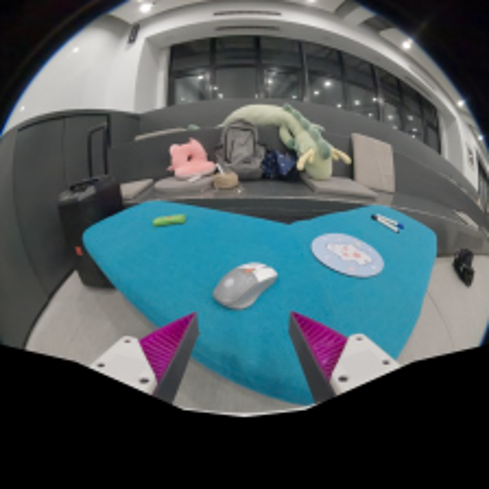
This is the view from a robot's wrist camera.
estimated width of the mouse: 0.059 m.
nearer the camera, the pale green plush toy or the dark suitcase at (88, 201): The dark suitcase.
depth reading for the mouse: 0.304 m.
